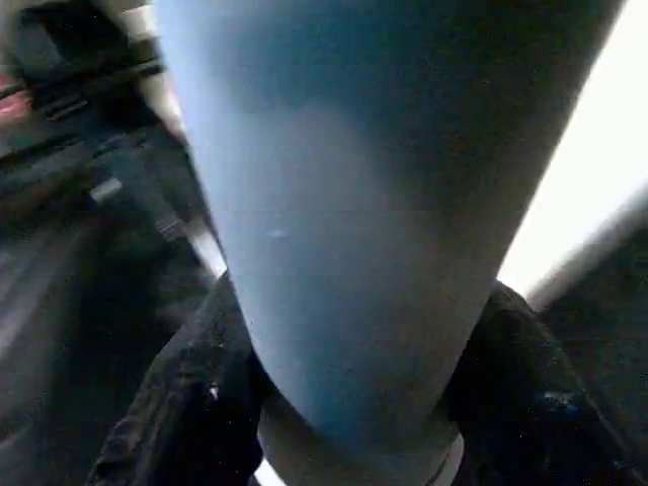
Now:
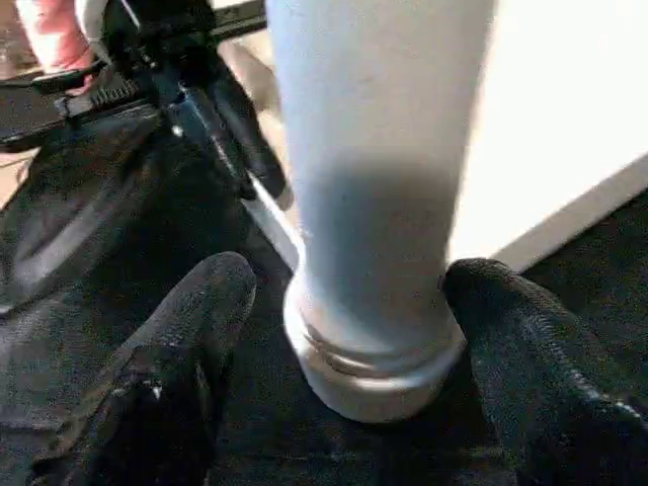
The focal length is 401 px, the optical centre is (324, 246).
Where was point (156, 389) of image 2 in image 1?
on the gripper
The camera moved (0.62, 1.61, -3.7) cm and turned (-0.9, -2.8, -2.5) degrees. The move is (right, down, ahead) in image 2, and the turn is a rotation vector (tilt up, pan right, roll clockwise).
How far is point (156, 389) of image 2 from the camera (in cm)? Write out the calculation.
Match in image 1: it moves with the camera, so can't triangulate
Depth by eye ≈ 6.0 cm
